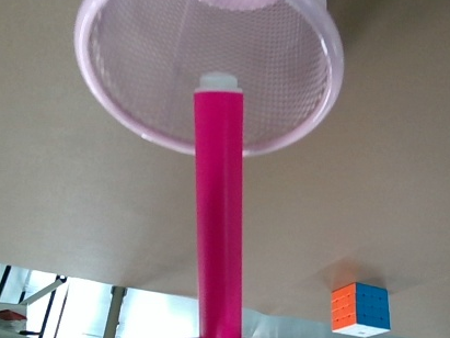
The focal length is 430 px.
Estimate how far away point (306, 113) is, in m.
0.174
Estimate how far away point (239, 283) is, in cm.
14.0
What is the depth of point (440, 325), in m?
0.785
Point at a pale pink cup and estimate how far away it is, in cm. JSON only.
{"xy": [145, 46], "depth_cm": 16.7}
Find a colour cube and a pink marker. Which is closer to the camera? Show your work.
Colour cube: pixel (359, 310), depth ≈ 58.4 cm
Pink marker: pixel (220, 232), depth ≈ 12.9 cm
Depths: 12.9 < 58.4
Answer: pink marker
